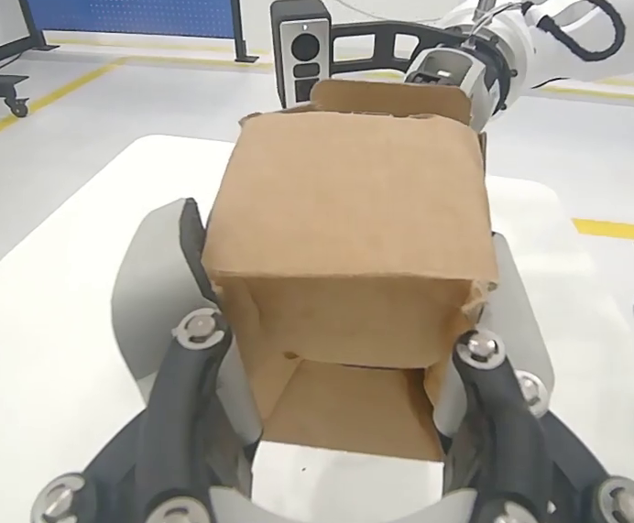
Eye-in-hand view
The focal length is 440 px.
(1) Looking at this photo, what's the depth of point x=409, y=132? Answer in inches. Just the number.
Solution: 4.7
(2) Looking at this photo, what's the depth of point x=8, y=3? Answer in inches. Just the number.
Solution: 112.6
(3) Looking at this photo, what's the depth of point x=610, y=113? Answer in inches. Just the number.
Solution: 94.2
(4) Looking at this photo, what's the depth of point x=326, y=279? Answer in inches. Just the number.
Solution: 3.8
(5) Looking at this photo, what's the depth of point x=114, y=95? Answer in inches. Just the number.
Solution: 96.7
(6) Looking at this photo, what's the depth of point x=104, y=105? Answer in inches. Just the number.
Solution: 92.4
